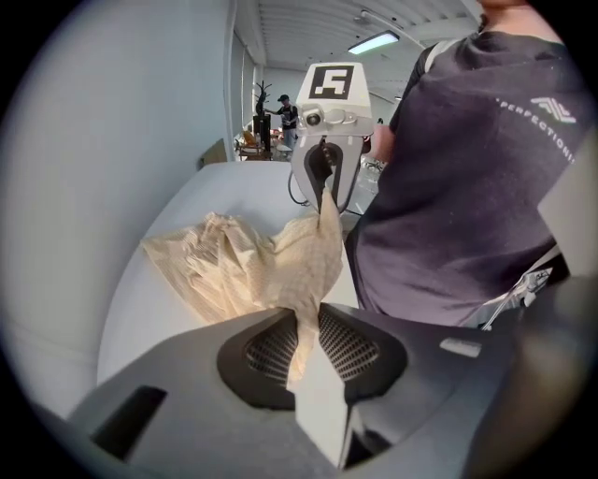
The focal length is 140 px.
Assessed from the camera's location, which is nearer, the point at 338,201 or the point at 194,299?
the point at 338,201

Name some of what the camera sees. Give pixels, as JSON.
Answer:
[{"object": "pants", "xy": [280, 271]}]

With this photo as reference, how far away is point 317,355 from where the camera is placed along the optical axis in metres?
0.198

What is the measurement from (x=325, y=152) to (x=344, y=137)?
3.1 centimetres

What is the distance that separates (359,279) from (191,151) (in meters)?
1.070

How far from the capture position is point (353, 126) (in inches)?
5.53

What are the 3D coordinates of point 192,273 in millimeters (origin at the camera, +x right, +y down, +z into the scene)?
(-215, 70, 233)

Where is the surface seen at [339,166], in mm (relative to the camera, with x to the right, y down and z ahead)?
(44, -85, 154)

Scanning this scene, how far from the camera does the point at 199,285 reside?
22.3cm

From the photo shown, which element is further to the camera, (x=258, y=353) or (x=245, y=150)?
(x=245, y=150)

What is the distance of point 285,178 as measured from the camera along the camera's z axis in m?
0.553

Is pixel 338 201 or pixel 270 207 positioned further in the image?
pixel 270 207

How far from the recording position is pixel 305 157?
169 millimetres

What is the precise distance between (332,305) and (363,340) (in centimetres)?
4.4

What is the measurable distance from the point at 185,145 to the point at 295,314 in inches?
39.41

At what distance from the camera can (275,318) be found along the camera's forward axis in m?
0.087

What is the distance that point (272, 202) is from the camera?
44.3 cm

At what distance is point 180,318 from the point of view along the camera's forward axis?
19.4 centimetres
